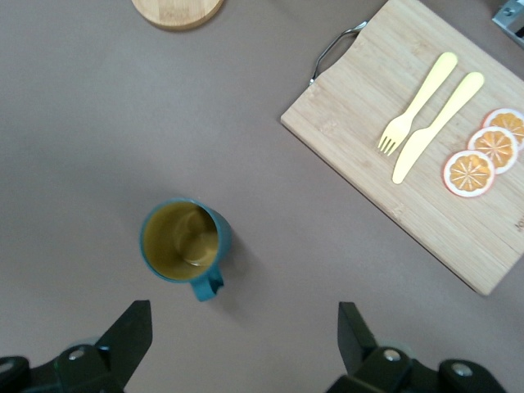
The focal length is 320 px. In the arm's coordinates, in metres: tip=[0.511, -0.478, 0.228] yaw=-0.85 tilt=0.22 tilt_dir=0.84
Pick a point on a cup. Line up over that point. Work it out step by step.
Cup: pixel (184, 235)
Spot straight below the gripper: (262, 273)
Error right in the image ~ -0.099 m
Error up in the image ~ 0.050 m
Image right, in the arm's axes = (cos(yaw), sin(yaw)) = (cos(-0.85), sin(-0.85)) = (0.660, -0.751)
Image up, in the arm's axes = (-sin(yaw), cos(yaw)) = (0.751, 0.660)
Move = error right * image right + error up * image up = -0.099 * (0.660, -0.751) + 0.050 * (0.751, 0.660) = (-0.028, 0.107) m
Goal = tip + move = (0.511, -0.478) + (-0.028, 0.107) = (0.483, -0.371) m
Distance to move = sqrt((-0.028)**2 + 0.107**2) = 0.111 m
Lined up already (within 0.02 m)? 0.111 >= 0.02, so no
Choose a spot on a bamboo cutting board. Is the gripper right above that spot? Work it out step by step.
Bamboo cutting board: pixel (341, 116)
Spot straight below the gripper: (262, 273)
Error right in the image ~ 0.104 m
Error up in the image ~ 0.195 m
Image right, in the arm's axes = (cos(yaw), sin(yaw)) = (cos(-0.85), sin(-0.85)) = (0.660, -0.751)
Image up, in the arm's axes = (-sin(yaw), cos(yaw)) = (0.751, 0.660)
Move = error right * image right + error up * image up = 0.104 * (0.660, -0.751) + 0.195 * (0.751, 0.660) = (0.215, 0.051) m
Goal = tip + move = (0.511, -0.478) + (0.215, 0.051) = (0.726, -0.427) m
Distance to move = sqrt(0.215**2 + 0.051**2) = 0.221 m
Lined up (within 0.02 m)? 0.221 >= 0.02, so no
